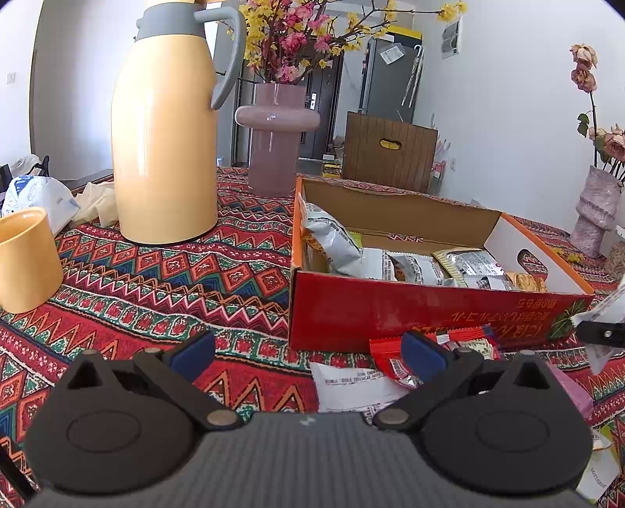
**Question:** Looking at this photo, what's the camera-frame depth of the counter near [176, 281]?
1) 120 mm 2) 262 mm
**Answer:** 2

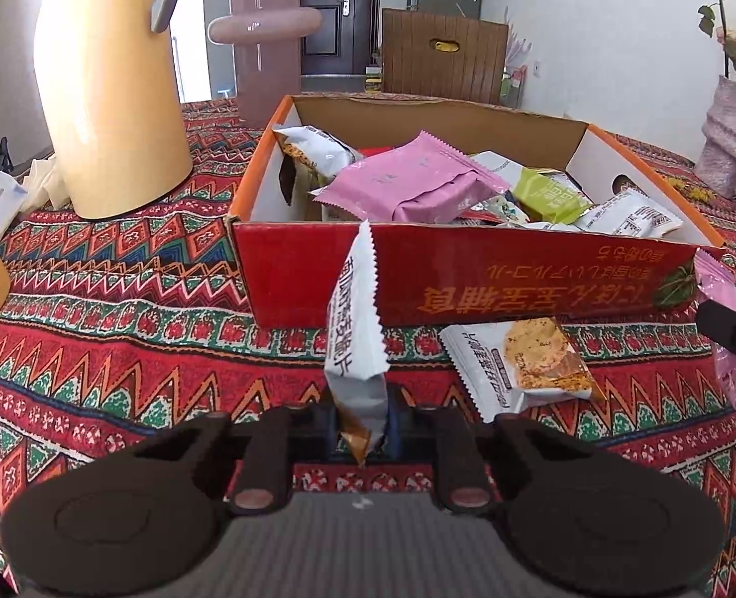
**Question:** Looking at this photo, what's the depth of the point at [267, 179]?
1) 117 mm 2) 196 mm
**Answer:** 2

